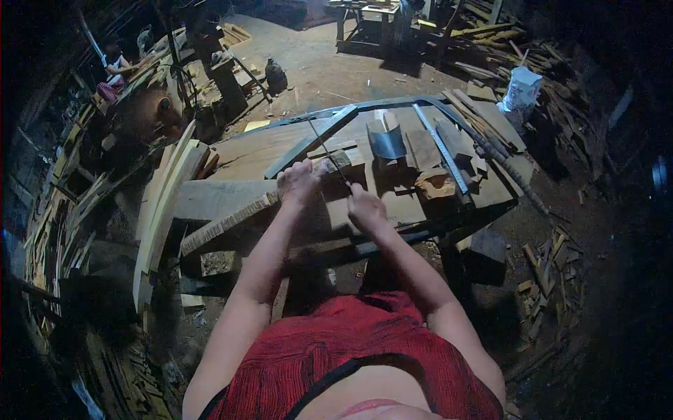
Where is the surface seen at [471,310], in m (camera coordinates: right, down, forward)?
(0.774, 0.575, 0.963)

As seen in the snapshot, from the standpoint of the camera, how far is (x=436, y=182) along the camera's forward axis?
1.707 feet

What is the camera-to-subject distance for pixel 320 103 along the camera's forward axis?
64.20 inches

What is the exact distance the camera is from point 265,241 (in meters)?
0.36

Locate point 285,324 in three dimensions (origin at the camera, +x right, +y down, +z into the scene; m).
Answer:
(-0.067, 0.150, 0.250)

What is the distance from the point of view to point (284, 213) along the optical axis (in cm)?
40.0

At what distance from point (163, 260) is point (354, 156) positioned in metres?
0.67

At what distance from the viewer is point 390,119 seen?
63.1cm

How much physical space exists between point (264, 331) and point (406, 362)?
176 millimetres

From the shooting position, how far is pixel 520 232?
1.08 m

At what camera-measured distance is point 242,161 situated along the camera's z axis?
0.63m

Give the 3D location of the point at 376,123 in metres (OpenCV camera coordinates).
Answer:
(0.121, -0.270, 0.624)

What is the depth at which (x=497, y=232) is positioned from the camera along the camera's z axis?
1026mm

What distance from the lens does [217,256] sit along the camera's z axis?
1.27 m
